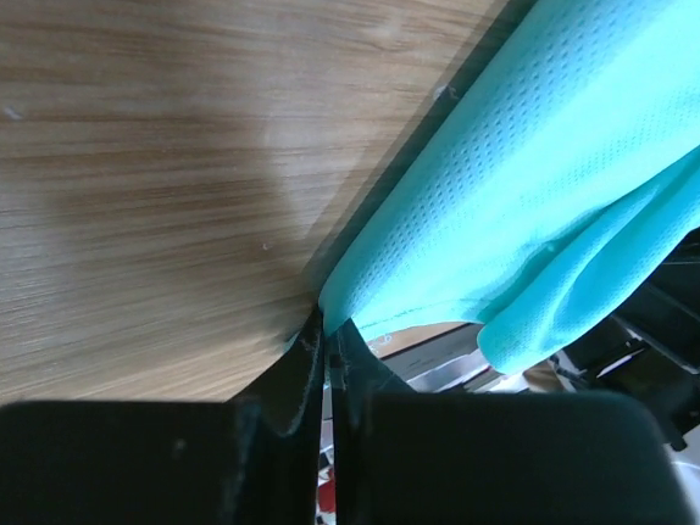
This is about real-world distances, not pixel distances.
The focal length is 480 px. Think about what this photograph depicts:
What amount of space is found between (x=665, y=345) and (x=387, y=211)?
218 millimetres

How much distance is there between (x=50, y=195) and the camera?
57mm

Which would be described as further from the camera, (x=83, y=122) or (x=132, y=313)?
(x=132, y=313)

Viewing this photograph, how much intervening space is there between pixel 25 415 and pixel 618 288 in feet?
0.636

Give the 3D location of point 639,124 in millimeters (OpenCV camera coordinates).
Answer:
(73, -35, 121)

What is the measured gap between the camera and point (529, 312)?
0.189 metres

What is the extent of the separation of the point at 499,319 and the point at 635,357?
32.5cm

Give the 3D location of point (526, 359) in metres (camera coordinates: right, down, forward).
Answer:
(0.074, 0.041, 0.201)

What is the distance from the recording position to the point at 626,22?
0.078 metres

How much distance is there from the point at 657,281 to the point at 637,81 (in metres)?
0.177

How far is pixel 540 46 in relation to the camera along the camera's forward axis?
3.06 inches

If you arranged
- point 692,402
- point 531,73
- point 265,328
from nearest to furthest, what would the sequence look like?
point 531,73 → point 265,328 → point 692,402

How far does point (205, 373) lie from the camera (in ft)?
0.481

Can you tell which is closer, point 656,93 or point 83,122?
point 83,122

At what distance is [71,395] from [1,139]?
0.274 feet

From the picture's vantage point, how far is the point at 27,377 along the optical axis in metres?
0.093

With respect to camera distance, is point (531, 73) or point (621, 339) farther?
point (621, 339)

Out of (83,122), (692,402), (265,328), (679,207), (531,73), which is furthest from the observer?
(692,402)

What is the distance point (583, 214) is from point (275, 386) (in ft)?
0.410

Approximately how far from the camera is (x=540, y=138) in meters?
0.099

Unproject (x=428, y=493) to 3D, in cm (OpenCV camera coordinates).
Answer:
(0.5, 1.5, 3.0)

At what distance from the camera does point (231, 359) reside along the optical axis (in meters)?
0.148

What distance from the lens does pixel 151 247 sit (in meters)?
0.077
